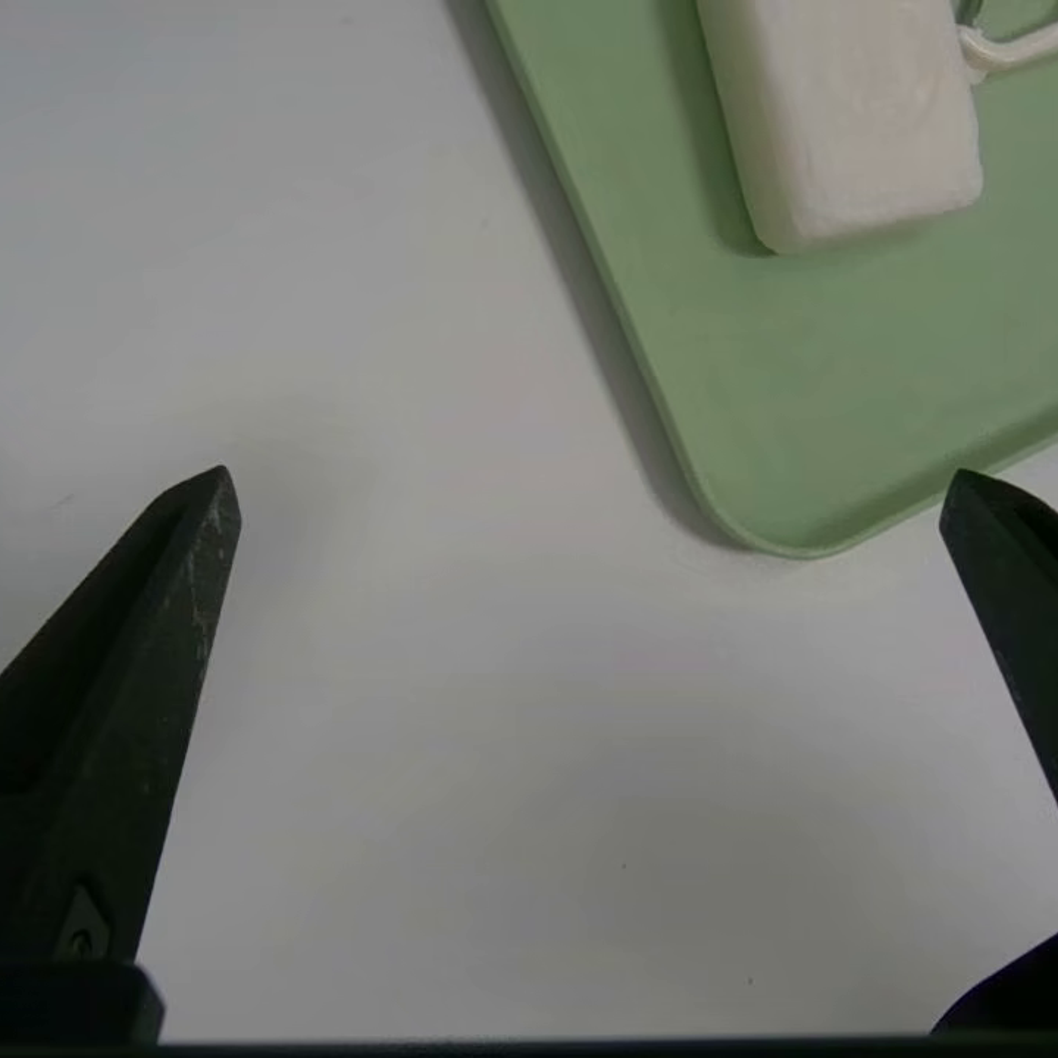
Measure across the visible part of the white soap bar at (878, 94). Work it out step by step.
Real span ≈ 6.6 cm
Opposite edges: (729, 131), (967, 73)
Span in pixels = √((967 − 729)² + (131 − 73)²) = 245 px
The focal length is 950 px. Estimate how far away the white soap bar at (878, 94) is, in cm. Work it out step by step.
Distance from the camera = focal length × real span ÷ span in pixels = 950 × 6.6 ÷ 245 = 25.6 cm
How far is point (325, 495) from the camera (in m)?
0.242
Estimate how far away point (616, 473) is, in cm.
25.8
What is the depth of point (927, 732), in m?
0.277
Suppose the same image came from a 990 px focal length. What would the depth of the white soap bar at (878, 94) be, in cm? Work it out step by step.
Distance from the camera = focal length × real span ÷ span in pixels = 990 × 6.6 ÷ 245 = 26.7 cm
